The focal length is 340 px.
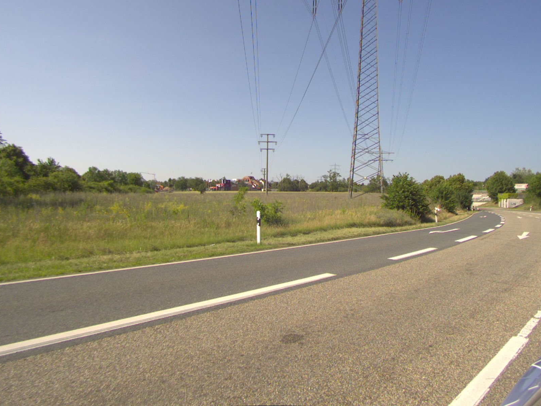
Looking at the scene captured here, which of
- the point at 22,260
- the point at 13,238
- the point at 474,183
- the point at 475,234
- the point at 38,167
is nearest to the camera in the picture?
the point at 22,260

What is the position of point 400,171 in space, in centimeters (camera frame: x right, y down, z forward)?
(1190, -282, 3047)

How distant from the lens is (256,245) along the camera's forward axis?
11141mm

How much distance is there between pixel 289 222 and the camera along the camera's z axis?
1830 cm

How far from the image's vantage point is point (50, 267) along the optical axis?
7535mm

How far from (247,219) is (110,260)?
9380 millimetres

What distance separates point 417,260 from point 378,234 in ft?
23.2

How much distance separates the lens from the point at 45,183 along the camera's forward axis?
47248mm

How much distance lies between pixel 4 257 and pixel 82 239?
10.0 ft

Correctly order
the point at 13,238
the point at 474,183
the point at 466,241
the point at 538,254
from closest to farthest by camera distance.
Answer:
the point at 538,254 → the point at 13,238 → the point at 466,241 → the point at 474,183

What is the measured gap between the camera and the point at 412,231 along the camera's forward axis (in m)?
16.8

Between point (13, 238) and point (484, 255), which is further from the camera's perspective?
point (13, 238)

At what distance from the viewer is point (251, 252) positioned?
9.72 metres

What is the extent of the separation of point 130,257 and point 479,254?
31.5 ft

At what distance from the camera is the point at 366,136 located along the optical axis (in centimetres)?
6775

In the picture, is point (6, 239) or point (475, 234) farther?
point (475, 234)

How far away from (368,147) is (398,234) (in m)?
51.0

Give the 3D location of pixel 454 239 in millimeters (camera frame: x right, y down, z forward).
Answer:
(7417, 1396, 13490)

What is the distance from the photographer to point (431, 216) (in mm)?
30243

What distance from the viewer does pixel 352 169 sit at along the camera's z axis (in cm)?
6388

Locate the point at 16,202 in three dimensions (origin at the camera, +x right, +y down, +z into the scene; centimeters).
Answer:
(-1900, -3, 2526)

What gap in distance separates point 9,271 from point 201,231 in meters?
7.43

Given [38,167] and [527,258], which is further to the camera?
[38,167]
